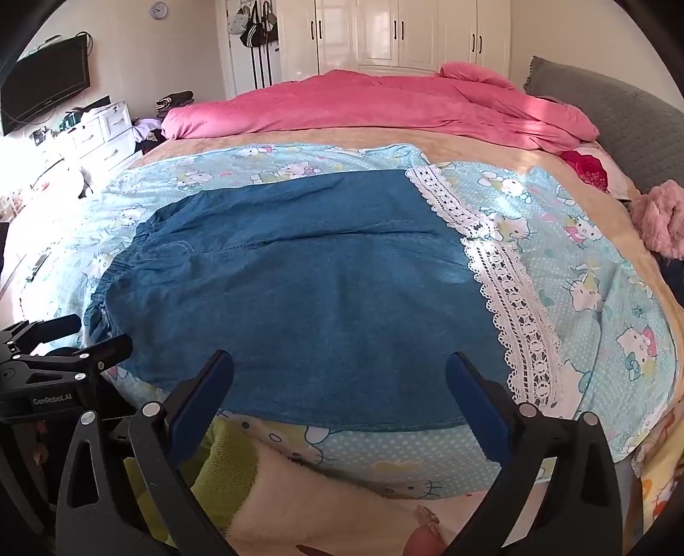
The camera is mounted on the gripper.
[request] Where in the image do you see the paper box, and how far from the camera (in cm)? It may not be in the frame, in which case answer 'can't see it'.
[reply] can't see it
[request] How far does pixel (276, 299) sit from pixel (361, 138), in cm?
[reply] 55.5
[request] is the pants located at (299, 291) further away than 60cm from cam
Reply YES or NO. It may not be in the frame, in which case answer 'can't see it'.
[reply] NO.
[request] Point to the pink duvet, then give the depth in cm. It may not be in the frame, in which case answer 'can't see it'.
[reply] (376, 102), 68.5cm
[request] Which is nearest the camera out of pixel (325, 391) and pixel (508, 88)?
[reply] pixel (325, 391)
